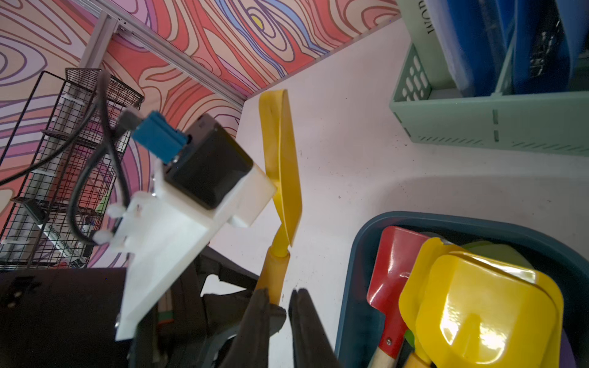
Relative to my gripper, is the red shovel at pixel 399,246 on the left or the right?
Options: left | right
right
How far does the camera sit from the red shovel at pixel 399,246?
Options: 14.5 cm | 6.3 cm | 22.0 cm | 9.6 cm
22.0 cm
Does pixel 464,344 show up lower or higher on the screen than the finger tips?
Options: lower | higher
lower
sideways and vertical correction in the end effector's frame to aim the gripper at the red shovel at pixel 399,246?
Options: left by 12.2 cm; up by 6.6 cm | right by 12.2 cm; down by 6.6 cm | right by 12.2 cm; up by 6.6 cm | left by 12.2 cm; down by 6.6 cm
right by 12.2 cm; down by 6.6 cm
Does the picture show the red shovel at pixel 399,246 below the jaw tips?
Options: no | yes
no
